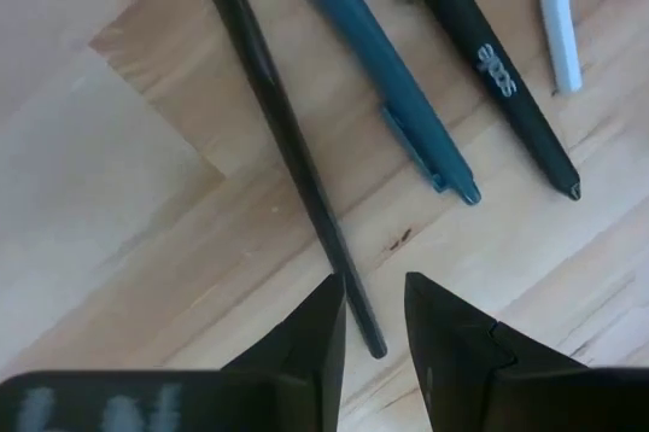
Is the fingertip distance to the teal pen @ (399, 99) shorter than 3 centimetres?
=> no
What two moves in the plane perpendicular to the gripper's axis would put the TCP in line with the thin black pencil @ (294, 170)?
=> left by 2.3 centimetres, up by 2.9 centimetres
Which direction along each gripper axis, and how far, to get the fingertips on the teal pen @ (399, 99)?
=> right by 0.7 centimetres, up by 4.9 centimetres, forward by 1.9 centimetres
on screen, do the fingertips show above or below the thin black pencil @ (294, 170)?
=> below
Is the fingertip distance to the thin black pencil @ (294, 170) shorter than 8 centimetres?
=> yes
